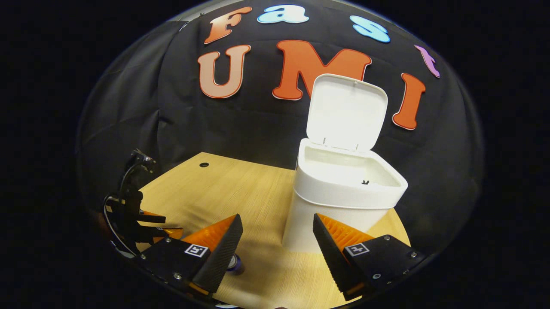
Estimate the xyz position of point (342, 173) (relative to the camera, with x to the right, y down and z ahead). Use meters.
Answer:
(0.187, 0.050, 0.355)

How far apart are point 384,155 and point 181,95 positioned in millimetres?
1148

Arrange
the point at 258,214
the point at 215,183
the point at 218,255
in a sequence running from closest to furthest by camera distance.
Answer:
the point at 218,255 → the point at 258,214 → the point at 215,183

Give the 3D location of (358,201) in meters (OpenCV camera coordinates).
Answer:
(0.114, 0.069, 0.158)

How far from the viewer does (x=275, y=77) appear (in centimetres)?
45.9

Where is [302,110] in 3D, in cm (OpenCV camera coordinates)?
(10.7, -21.7, 51.6)

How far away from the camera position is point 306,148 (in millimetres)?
330

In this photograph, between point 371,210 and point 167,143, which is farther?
point 167,143

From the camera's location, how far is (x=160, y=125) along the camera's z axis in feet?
1.98

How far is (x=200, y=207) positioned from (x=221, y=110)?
51.8cm

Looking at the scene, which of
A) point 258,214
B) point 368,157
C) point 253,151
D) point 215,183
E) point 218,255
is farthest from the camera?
point 253,151

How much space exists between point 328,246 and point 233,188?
1.652 feet

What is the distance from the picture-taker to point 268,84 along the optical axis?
483 mm

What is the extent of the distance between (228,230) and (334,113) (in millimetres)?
329

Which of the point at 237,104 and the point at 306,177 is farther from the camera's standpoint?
the point at 237,104

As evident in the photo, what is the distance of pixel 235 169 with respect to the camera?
67.2cm

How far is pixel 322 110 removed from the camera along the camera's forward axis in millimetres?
297

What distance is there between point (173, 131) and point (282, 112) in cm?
67.4

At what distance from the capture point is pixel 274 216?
41.8 cm

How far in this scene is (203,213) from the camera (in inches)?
15.20

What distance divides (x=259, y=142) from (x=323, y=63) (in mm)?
496

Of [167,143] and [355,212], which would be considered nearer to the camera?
[355,212]

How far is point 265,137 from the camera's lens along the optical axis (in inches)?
25.00
